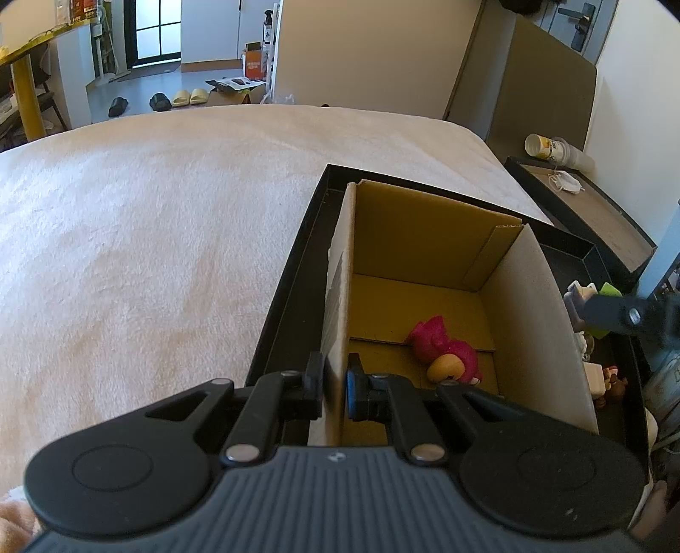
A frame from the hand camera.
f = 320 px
measured distance the pale blanket near (148, 234) to the black tray near (293, 264) - 0.167 m
Distance (the open cardboard box near (429, 238), the pink figurine near (446, 351)) - 0.091 m
depth to the pink figurine near (446, 351) - 0.214 m
